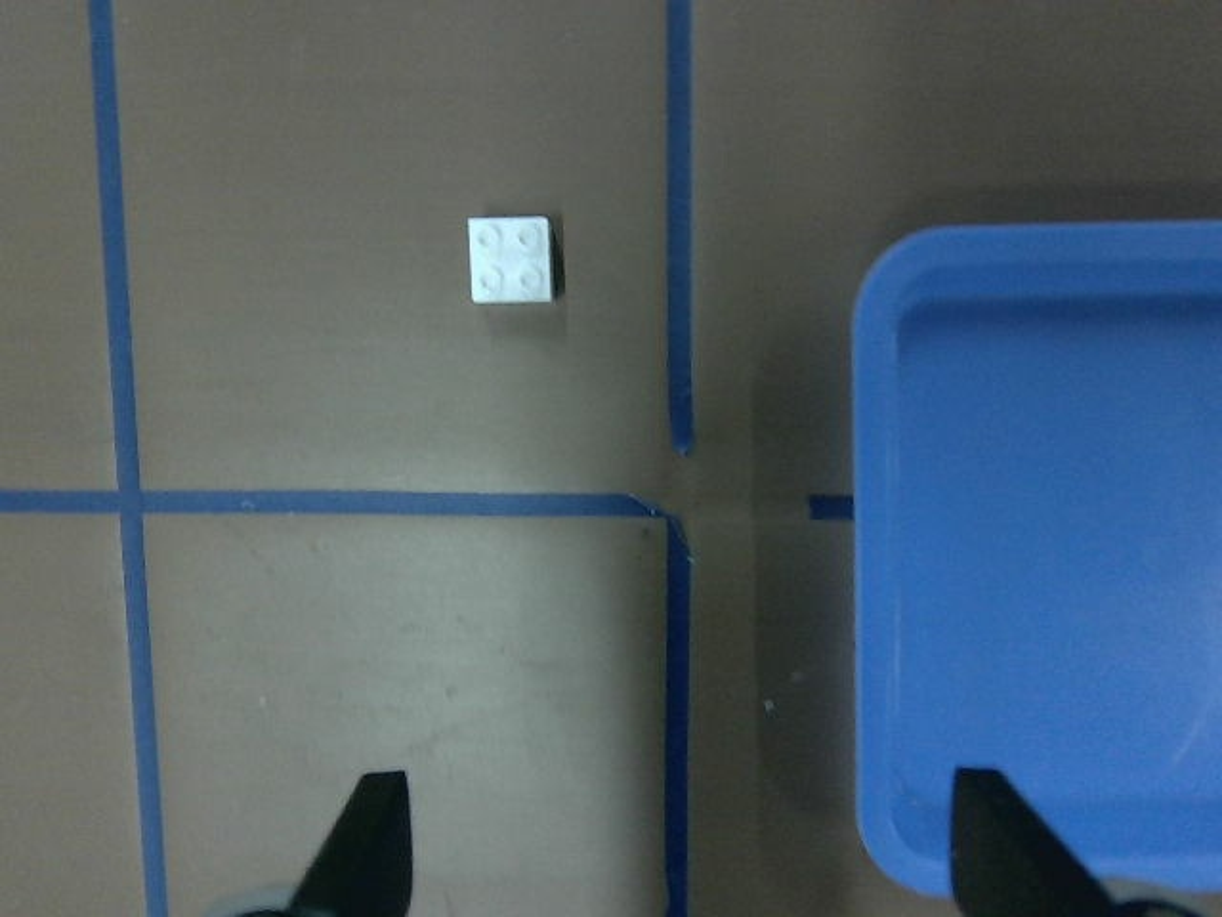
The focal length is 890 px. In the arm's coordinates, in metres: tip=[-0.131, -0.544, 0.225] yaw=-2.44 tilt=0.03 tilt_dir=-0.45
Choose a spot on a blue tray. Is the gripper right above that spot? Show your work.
Blue tray: at (1037, 363)
Going straight down, the gripper lands at: (655, 548)
Offset right in the picture ≈ 0.162 m
Offset up in the picture ≈ 0.077 m
Picture right, in the arm's axes = (cos(yaw), sin(yaw)) = (cos(-2.44), sin(-2.44)) = (-0.764, -0.645)
Picture up, in the arm's axes = (-sin(yaw), cos(yaw)) = (0.645, -0.764)
Move = offset right × picture right + offset up × picture up = 0.162 × (-0.764, -0.645) + 0.077 × (0.645, -0.764) = (-0.074, -0.163) m
Goal = tip + move = (-0.131, -0.544) + (-0.074, -0.163) = (-0.205, -0.707) m
Distance to move = √((-0.074)² + (-0.163)²) = 0.179 m
Lined up (within 0.02 m)? 0.179 ≥ 0.02, so no
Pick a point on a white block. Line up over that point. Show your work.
White block: at (510, 247)
Going straight down, the gripper lands at: (655, 548)
Offset right in the picture ≈ -0.055 m
Offset up in the picture ≈ 0.128 m
Picture right, in the arm's axes = (cos(yaw), sin(yaw)) = (cos(-2.44), sin(-2.44)) = (-0.764, -0.645)
Picture up, in the arm's axes = (-sin(yaw), cos(yaw)) = (0.645, -0.764)
Move = offset right × picture right + offset up × picture up = -0.055 × (-0.764, -0.645) + 0.128 × (0.645, -0.764) = (0.125, -0.062) m
Goal = tip + move = (-0.131, -0.544) + (0.125, -0.062) = (-0.006, -0.606) m
Distance to move = √(0.125² + (-0.062)²) = 0.140 m
Already lined up (within 0.02 m)? 0.140 ≥ 0.02, so no
